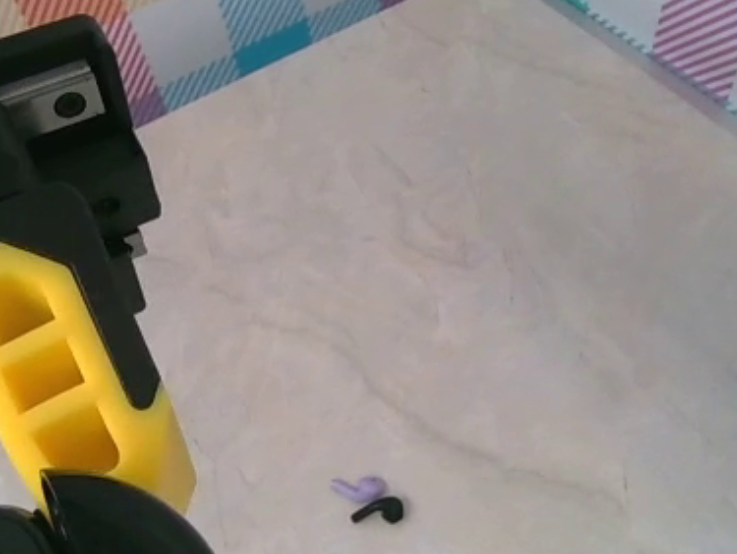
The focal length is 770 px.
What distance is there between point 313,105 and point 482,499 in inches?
15.98

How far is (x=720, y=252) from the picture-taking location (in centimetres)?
56.7

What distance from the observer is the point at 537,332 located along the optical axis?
1.778ft

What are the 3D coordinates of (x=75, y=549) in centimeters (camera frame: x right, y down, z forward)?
(-3.6, 3.3, 8.9)

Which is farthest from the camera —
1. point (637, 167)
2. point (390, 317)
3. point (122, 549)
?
point (637, 167)

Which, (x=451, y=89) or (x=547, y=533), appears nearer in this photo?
(x=547, y=533)

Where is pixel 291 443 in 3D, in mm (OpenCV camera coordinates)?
(-52, 111, 509)

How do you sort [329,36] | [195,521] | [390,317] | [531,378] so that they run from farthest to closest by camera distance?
[329,36] → [390,317] → [531,378] → [195,521]

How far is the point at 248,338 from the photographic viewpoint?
56.6 centimetres

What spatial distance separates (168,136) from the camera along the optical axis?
2.370ft

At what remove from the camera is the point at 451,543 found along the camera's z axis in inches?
17.95

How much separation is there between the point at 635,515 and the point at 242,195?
394mm

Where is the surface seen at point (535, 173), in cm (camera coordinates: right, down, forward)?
(13.1, -8.1, 63.5)

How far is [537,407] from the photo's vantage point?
1.660 ft

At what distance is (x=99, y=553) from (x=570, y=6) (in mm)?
781

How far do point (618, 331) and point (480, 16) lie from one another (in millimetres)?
378

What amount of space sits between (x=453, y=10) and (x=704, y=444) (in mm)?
489

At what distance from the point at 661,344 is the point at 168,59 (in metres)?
0.54

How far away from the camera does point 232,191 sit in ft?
2.18

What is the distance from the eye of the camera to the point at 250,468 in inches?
19.70

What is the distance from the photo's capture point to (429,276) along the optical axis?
58.3 cm

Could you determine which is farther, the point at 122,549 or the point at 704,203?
the point at 704,203

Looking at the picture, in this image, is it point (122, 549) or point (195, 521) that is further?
point (195, 521)
